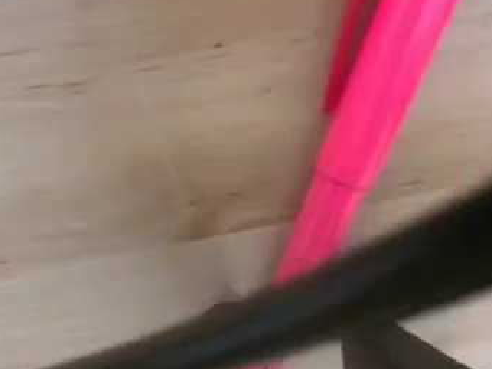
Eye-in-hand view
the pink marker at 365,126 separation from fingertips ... 5 centimeters
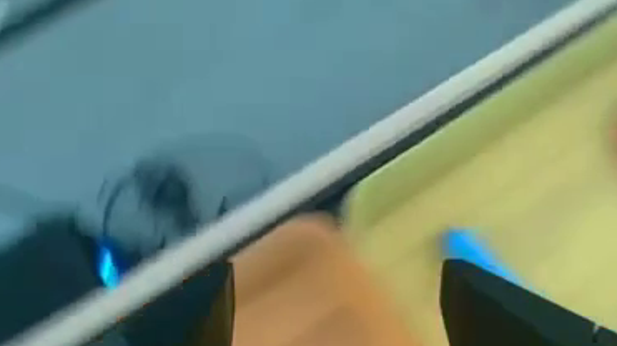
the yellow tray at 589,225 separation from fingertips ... 23 centimeters
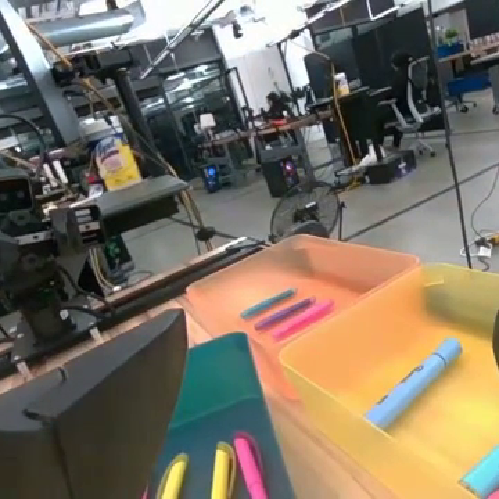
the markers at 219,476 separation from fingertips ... 27 centimeters
